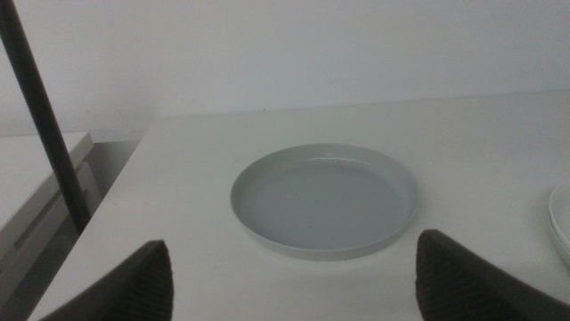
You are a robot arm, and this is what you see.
Question: Tell me how far the end effector's fingertips are from the dark pole near (x=16, y=45). Answer in mm.
Answer: around 376 mm

